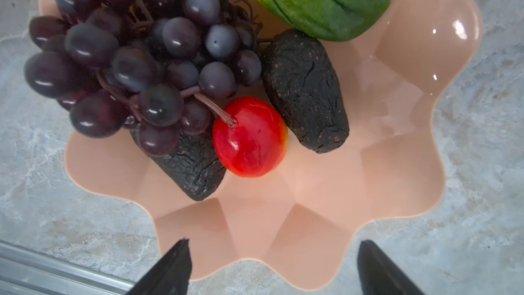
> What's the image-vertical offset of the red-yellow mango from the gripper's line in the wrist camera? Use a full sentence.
For the arm to point straight at the red-yellow mango, its up/down shift in the gripper's own frame is 2.5 cm up.
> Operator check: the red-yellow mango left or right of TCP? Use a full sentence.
Compared with the jaws, the red-yellow mango is off to the left.
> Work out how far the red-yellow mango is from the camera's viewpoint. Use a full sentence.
From the look of it, the red-yellow mango is 12.8 cm from the camera.
